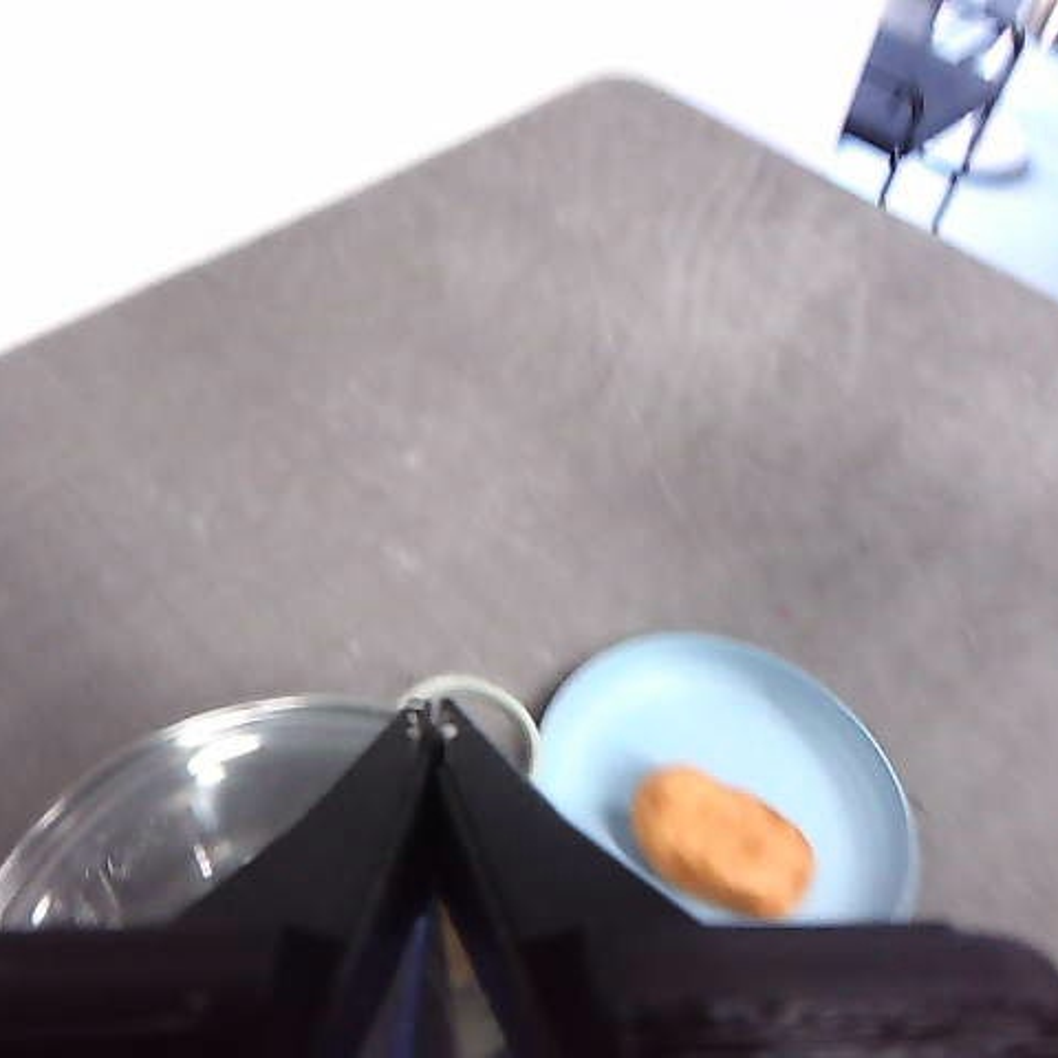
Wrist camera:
How wide is the orange-brown potato, so I know how far to open the claw? Measure in mm. Answer: 60 mm
In this picture, how far from the camera is the orange-brown potato? Measure in mm. Answer: 490 mm
What distance is the light-blue plate from the camera at? Measure in mm. Answer: 581 mm
